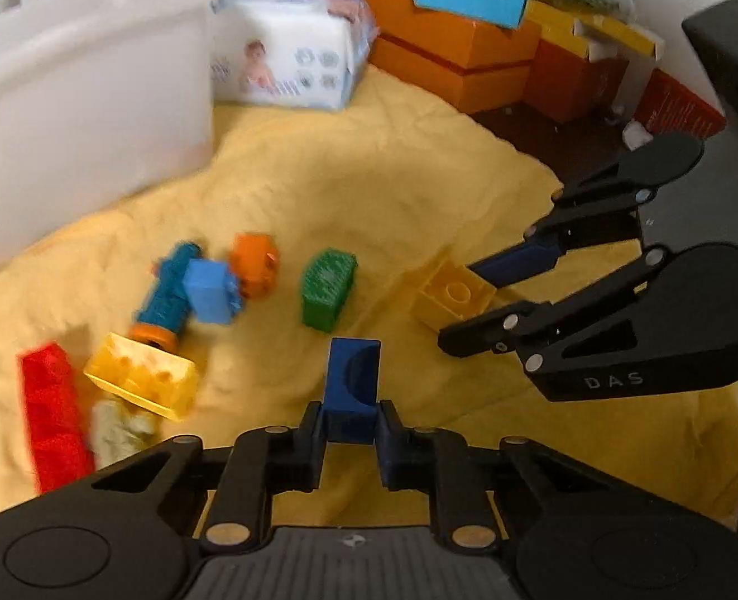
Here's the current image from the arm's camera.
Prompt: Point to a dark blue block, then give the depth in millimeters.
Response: (353,390), 141 mm

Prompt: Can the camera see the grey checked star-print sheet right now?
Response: no

